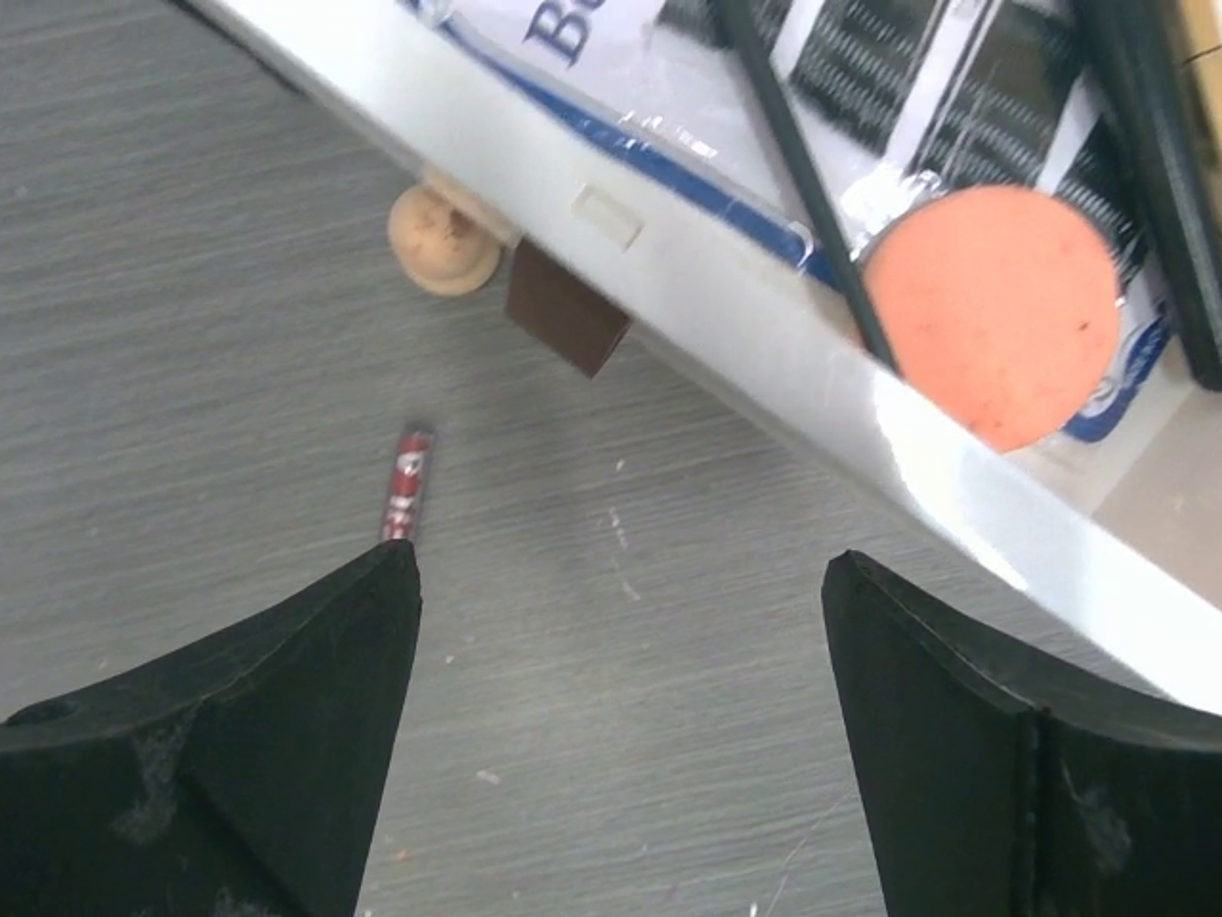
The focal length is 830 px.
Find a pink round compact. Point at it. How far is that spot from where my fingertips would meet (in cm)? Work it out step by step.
Where the fingertips would meet: pixel (618, 569), depth ~ 14.9 cm
Pink round compact: pixel (991, 277), depth ~ 15.6 cm
Ahead = object depth - fingertip depth = 15.6 - 14.9 = 0.7 cm
Right of the fingertips ~ 7.1 cm
Down from the fingertips ~ -5.4 cm
Distance = sqrt(ahead**2 + right**2 + down**2) = sqrt(0.7**2 + 7.1**2 + (-5.4)**2) = 8.9 cm
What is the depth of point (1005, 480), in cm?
10.9
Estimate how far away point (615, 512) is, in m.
0.327
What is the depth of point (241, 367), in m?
0.318
